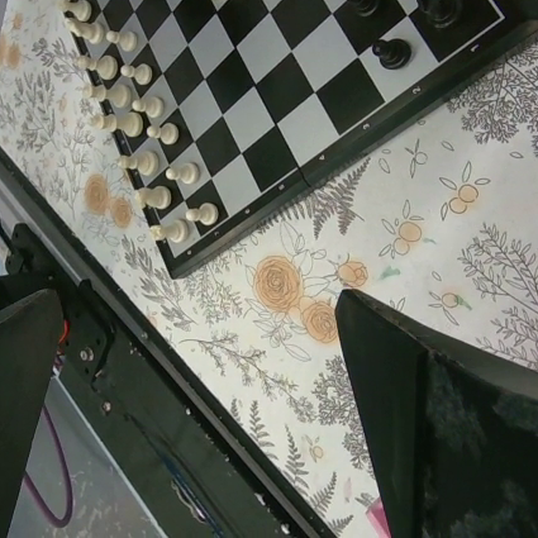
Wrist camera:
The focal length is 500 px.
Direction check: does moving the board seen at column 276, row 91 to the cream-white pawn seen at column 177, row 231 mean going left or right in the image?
Left
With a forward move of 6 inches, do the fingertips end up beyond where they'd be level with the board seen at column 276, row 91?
Nope
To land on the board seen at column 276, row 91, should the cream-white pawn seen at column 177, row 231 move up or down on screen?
Up
